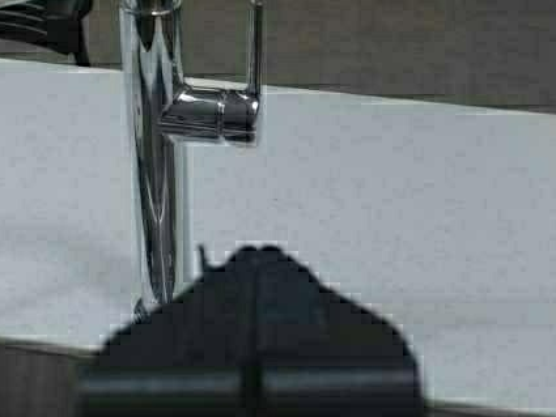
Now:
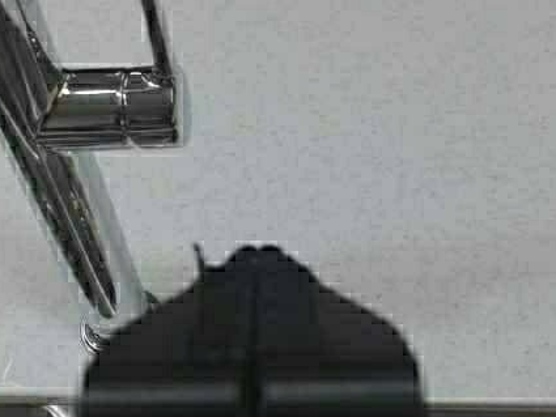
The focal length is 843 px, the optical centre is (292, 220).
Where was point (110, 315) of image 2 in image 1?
[161, 298]
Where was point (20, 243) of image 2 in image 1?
[93, 251]
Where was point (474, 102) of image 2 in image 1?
[461, 209]
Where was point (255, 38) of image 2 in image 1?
[297, 148]
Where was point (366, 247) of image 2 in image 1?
[365, 288]
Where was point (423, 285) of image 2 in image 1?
[405, 317]
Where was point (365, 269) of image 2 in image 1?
[361, 301]
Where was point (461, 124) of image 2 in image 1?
[449, 222]
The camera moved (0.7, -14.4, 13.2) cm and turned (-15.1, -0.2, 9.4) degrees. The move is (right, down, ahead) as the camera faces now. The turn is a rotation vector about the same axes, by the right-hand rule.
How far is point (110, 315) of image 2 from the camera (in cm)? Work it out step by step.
In image 1: (161, 298)
Lens distortion: small
With the camera's turn undone = (161, 298) rotated by (15.1, 0.2, -9.4) degrees = (159, 96)
Shift in y = 96 − 315 = -219 px
Pixels from centre = 96 − 220 = -124 px
Depth = (focal length × move down − pixels from centre × move ahead) ÷ shift = (843 × (-14.4) − (-124) × 13.2) ÷ (-219) = (-12139.2 − (-1636.8)) ÷ (-219) = -10502.4 ÷ (-219) = 48.0 cm
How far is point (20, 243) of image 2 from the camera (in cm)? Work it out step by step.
In image 1: (93, 251)
Lens distortion: small
With the camera's turn undone = (93, 251) rotated by (15.1, 0.2, -9.4) degrees = (81, 60)
Shift in y = 60 − 243 = -183 px
Pixels from centre = 60 − 220 = -160 px
Depth = (focal length × move down − pixels from centre × move ahead) ÷ shift = (843 × (-14.4) − (-160) × 13.2) ÷ (-183) = (-12139.2 − (-2112)) ÷ (-183) = -10027.2 ÷ (-183) = 54.8 cm
